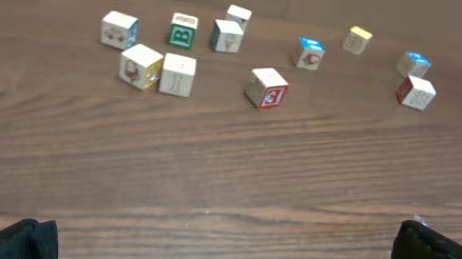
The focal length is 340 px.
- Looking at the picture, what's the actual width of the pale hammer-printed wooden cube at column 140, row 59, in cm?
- Somewhere near 4 cm.
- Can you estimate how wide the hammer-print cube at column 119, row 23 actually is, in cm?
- 4 cm
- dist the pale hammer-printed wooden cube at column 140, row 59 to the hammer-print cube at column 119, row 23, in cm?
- About 7 cm, straight-line.
